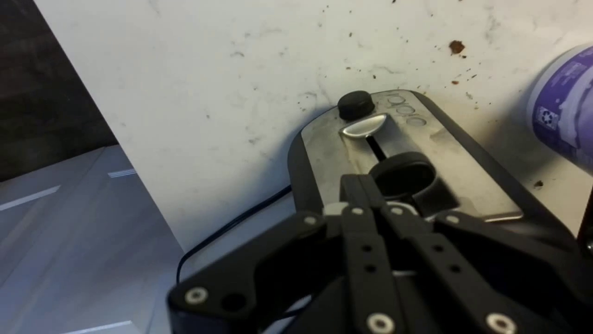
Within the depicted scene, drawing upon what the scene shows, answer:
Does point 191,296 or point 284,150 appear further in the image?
point 284,150

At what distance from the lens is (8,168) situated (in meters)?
1.299

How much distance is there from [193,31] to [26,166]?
1.415 meters

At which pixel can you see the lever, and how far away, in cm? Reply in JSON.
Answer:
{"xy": [401, 163], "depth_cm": 20.6}

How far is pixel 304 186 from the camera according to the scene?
0.249m

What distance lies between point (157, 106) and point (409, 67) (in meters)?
0.223

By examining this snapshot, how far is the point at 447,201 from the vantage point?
19.4 centimetres

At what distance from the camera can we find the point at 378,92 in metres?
0.311

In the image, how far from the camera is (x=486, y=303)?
2.91 inches

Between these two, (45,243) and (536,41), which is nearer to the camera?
(536,41)

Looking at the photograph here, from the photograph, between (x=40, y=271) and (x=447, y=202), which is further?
(x=40, y=271)

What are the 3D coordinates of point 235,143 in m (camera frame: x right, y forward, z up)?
(-0.060, 0.322, 0.023)

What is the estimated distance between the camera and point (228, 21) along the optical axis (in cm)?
26.5

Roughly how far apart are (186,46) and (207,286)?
0.234 m

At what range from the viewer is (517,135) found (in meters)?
0.354

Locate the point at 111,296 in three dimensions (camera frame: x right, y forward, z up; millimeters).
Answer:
(-355, 648, -244)

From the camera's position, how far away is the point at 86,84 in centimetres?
27.8

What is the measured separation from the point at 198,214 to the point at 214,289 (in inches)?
11.37
